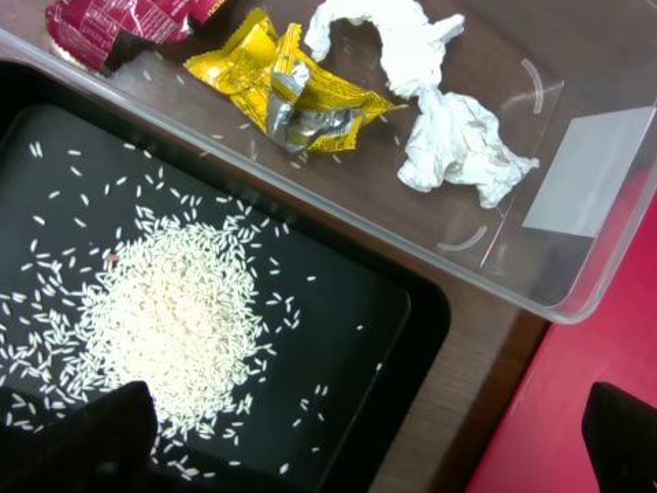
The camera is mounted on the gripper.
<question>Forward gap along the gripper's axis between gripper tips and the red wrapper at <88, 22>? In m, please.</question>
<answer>Approximately 0.169 metres</answer>
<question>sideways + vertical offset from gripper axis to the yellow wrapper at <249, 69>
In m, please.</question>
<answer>Left 0.068 metres and up 0.053 metres</answer>
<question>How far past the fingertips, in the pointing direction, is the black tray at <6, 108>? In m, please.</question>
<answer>Approximately 0.157 metres</answer>
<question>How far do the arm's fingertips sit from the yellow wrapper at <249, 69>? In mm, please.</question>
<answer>Approximately 212 millimetres</answer>
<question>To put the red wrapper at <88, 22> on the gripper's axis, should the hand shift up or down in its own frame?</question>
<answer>Up</answer>
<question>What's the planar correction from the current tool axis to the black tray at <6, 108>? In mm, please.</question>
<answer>Left 184 millimetres and up 38 millimetres</answer>
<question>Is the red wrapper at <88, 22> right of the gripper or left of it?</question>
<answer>Left</answer>
